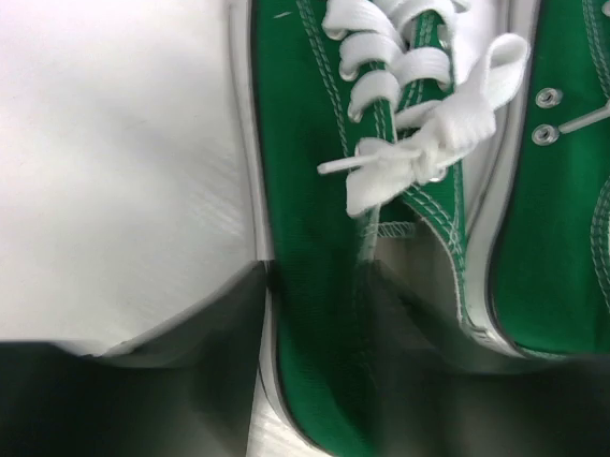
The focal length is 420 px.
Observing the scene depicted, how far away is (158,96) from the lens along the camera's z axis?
16.5 cm

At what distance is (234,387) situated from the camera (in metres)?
0.085

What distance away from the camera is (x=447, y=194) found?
0.122 metres

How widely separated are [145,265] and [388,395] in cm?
10.6

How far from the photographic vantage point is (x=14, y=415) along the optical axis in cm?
3.2

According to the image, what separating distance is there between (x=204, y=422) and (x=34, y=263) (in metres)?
0.117

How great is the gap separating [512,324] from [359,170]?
10.5 centimetres

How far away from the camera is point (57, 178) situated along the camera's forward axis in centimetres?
15.3

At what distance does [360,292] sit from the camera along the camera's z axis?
0.417ft

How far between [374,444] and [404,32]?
0.414 feet

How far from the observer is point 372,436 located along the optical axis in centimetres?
12.9

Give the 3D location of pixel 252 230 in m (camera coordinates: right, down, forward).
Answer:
(-0.021, 0.001, 0.172)

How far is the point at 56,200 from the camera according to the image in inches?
5.99

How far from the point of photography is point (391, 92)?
115mm

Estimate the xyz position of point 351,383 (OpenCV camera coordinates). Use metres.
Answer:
(0.015, 0.048, 0.131)

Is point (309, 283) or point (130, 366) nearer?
point (130, 366)

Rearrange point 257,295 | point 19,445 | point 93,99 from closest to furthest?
point 19,445 → point 257,295 → point 93,99

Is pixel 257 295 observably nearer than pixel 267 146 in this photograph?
Yes

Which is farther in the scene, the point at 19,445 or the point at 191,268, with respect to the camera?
the point at 191,268

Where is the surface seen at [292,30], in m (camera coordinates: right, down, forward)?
(-0.004, -0.069, 0.143)

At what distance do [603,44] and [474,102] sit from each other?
4.24 inches

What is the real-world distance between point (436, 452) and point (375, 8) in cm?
12.0

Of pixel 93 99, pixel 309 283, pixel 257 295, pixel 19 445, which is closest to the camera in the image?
pixel 19 445
